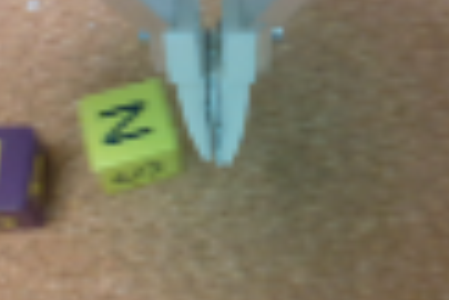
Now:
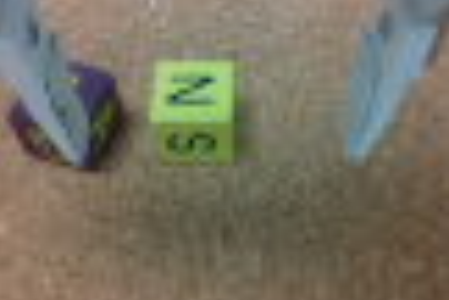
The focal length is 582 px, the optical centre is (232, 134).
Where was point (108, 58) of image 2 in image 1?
[5, 92]
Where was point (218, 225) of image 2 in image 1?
[188, 243]
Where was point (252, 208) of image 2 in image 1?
[214, 216]
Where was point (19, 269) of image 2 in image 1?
out of view
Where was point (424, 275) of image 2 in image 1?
[383, 234]
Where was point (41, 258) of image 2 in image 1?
out of view
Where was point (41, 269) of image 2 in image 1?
out of view
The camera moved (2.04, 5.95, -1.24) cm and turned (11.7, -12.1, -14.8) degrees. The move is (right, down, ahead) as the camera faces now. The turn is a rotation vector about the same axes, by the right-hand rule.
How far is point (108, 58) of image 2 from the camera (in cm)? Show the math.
Same point in image 1: (5, 92)
Lens distortion: small
With the camera's turn undone = (5, 92) rotated by (-11.7, 12.1, 14.8) degrees = (139, 171)
Disparity in y = 171 - 58 = 113 px
Pixels from centre = 171 - 134 = 37 px
Depth = (focal length · move down - pixels from centre · move ahead) / disparity = (582 · 5.95 - 37 · (-1.24)) / 113 = (3462.9 - (-45.88)) / 113 = 3508.78 / 113 = 31.1 cm
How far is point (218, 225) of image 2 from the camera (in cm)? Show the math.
Same point in image 1: (188, 243)
Lens distortion: small
With the camera's turn undone = (188, 243) rotated by (-11.7, 12.1, 14.8) degrees = (267, 372)
Disparity in y = 372 - 225 = 147 px
Pixels from centre = 372 - 134 = 238 px
Depth = (focal length · move down - pixels from centre · move ahead) / disparity = (582 · 5.95 - 238 · (-1.24)) / 147 = (3462.9 - (-295.12)) / 147 = 3758.02 / 147 = 25.6 cm
